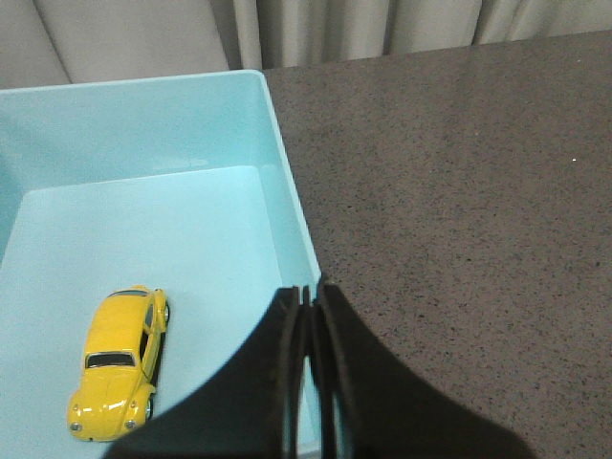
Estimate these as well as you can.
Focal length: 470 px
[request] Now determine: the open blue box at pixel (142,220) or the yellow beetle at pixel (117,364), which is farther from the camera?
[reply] The open blue box.
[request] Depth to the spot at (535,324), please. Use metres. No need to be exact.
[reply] 0.35 m.
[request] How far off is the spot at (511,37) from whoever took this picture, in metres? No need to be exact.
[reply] 0.69 m.
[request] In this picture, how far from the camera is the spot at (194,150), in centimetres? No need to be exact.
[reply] 44 cm.
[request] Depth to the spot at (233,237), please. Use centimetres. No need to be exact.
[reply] 40 cm.
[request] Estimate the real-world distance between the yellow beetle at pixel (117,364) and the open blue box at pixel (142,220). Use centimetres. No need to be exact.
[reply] 16 cm.
